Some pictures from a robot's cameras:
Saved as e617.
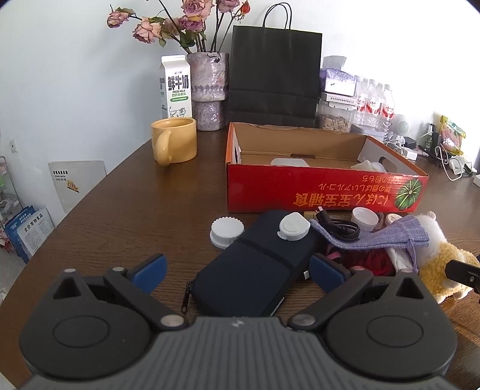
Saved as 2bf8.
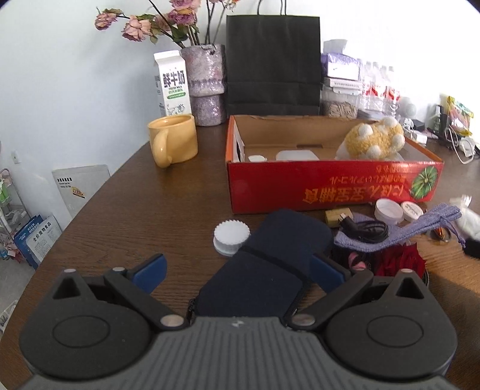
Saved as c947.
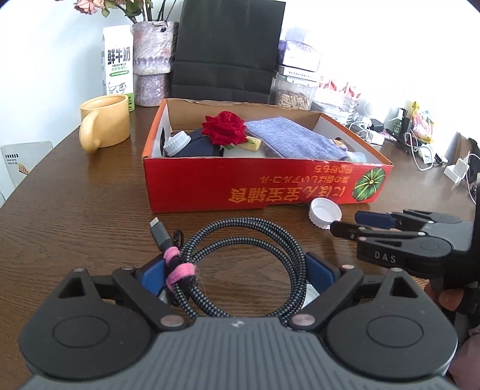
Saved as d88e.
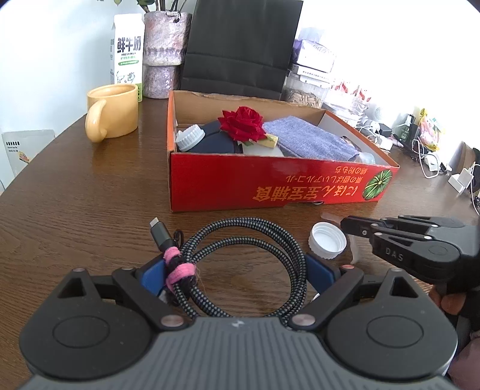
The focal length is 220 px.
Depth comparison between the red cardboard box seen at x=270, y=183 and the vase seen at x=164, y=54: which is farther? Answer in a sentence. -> Between the red cardboard box seen at x=270, y=183 and the vase seen at x=164, y=54, the more distant from the lens is the vase.
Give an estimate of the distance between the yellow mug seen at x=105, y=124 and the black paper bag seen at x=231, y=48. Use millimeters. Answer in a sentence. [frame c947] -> In the real scene, the yellow mug seen at x=105, y=124 and the black paper bag seen at x=231, y=48 are separated by 357 mm, point to point.
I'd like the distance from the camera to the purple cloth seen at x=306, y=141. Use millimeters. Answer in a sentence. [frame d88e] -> The range from the camera to the purple cloth seen at x=306, y=141 is 304 mm.
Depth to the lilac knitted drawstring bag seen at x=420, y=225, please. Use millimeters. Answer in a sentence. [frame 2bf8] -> In camera coordinates, the lilac knitted drawstring bag seen at x=420, y=225 has a depth of 168 mm.
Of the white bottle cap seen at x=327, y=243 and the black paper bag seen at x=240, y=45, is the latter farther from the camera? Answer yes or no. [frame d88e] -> Yes.
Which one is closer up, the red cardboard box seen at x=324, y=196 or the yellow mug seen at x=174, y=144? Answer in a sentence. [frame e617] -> From the camera's viewpoint, the closer of the red cardboard box seen at x=324, y=196 and the yellow mug seen at x=174, y=144 is the red cardboard box.
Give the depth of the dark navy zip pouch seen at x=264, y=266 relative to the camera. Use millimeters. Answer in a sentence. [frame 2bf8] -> The distance between the lens and the dark navy zip pouch seen at x=264, y=266 is 173 mm.
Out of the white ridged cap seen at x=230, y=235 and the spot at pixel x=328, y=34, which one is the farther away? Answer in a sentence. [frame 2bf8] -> Checking the white ridged cap seen at x=230, y=235 against the spot at pixel x=328, y=34, the farther from the camera turns out to be the spot at pixel x=328, y=34.
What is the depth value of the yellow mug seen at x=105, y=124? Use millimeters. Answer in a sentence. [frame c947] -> The distance from the camera to the yellow mug seen at x=105, y=124 is 317 mm.
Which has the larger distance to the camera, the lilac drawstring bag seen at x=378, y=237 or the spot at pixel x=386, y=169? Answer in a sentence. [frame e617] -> Comparing the lilac drawstring bag seen at x=378, y=237 with the spot at pixel x=386, y=169, the object at greater depth is the spot at pixel x=386, y=169.
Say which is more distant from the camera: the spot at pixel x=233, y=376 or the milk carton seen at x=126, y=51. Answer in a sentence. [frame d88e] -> Between the spot at pixel x=233, y=376 and the milk carton seen at x=126, y=51, the greater distance from the camera belongs to the milk carton seen at x=126, y=51.
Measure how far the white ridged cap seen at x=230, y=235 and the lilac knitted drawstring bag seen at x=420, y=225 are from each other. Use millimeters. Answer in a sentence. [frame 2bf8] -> The distance from the white ridged cap seen at x=230, y=235 to the lilac knitted drawstring bag seen at x=420, y=225 is 198 mm.
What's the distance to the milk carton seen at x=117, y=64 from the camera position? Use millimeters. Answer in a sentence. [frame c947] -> The scene depth at the milk carton seen at x=117, y=64 is 407 mm.
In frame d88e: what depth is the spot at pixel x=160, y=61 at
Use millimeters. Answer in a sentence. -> The distance from the camera to the spot at pixel x=160, y=61 is 446 mm.
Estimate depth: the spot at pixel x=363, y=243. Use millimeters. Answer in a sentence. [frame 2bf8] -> In camera coordinates, the spot at pixel x=363, y=243 has a depth of 186 mm.
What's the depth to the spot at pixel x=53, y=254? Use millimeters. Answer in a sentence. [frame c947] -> Along the camera's viewing axis, the spot at pixel x=53, y=254 is 169 mm out.
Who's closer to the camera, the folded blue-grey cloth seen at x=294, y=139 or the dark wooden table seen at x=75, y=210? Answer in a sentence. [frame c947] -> Comparing the folded blue-grey cloth seen at x=294, y=139 with the dark wooden table seen at x=75, y=210, the nearer to the camera is the dark wooden table.
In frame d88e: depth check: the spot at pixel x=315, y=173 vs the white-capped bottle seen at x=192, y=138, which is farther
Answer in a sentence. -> Measured from the camera, the farther of the spot at pixel x=315, y=173 and the white-capped bottle seen at x=192, y=138 is the white-capped bottle seen at x=192, y=138.
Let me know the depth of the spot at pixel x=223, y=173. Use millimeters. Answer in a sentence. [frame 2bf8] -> The range from the camera to the spot at pixel x=223, y=173 is 377 mm.
